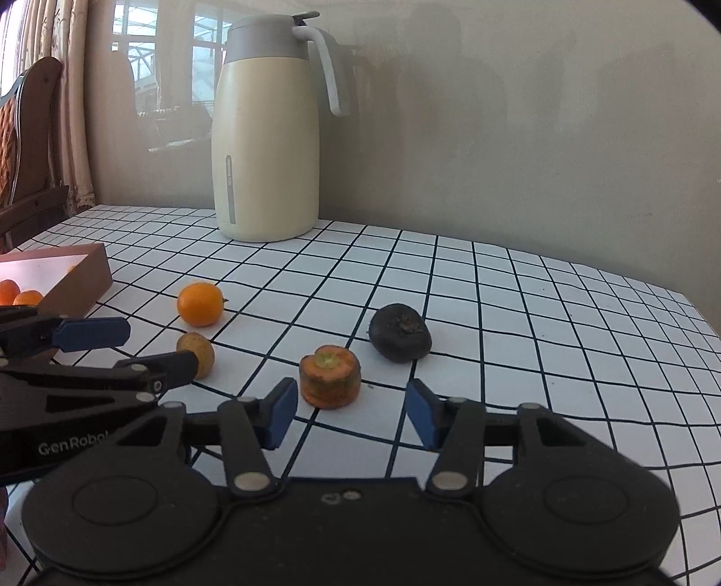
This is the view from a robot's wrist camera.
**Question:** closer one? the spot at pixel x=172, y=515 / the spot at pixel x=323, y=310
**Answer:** Should be the spot at pixel x=172, y=515.

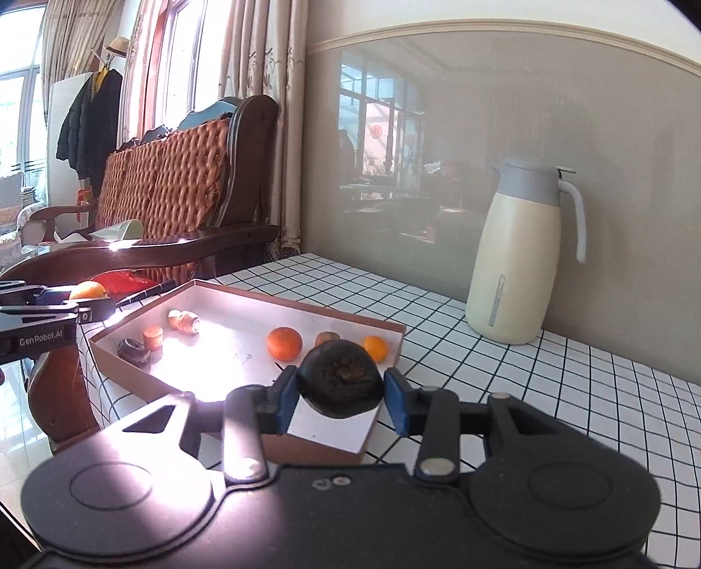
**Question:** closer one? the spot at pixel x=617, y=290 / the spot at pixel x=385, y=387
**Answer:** Should be the spot at pixel x=385, y=387.

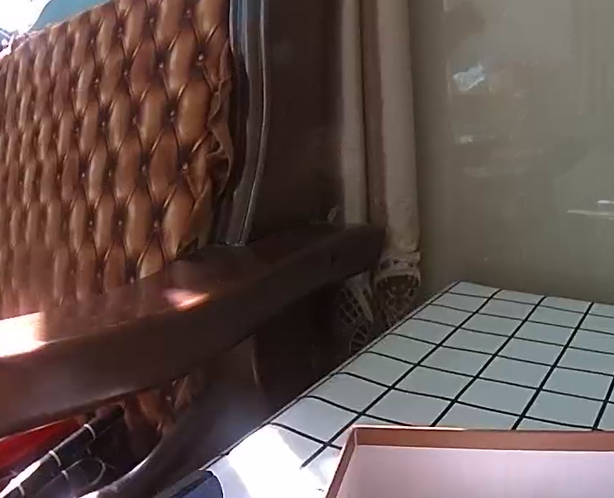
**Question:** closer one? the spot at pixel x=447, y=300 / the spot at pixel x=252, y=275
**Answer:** Should be the spot at pixel x=252, y=275.

